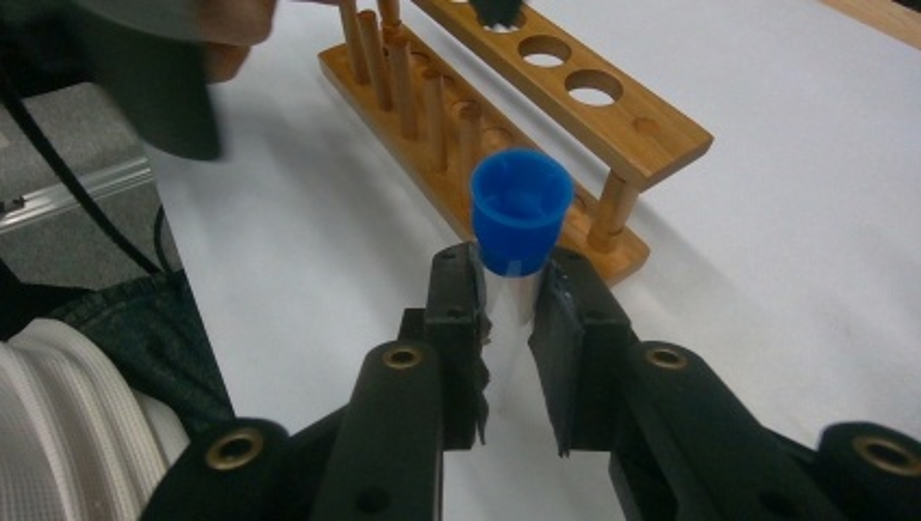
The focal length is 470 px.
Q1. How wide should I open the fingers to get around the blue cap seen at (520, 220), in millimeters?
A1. Just about 13 mm.

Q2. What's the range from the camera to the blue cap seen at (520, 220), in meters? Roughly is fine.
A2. I'd estimate 0.06 m.

